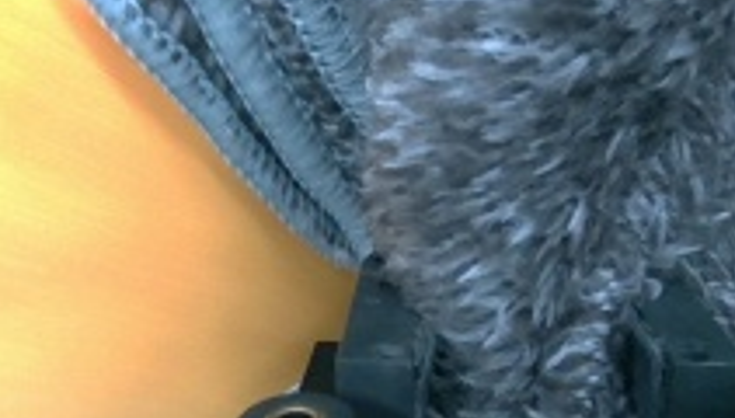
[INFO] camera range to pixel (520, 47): 0.07 m
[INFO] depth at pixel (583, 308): 0.08 m
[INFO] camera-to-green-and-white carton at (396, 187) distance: no green-and-white carton visible
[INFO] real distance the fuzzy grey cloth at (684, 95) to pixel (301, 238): 0.05 m
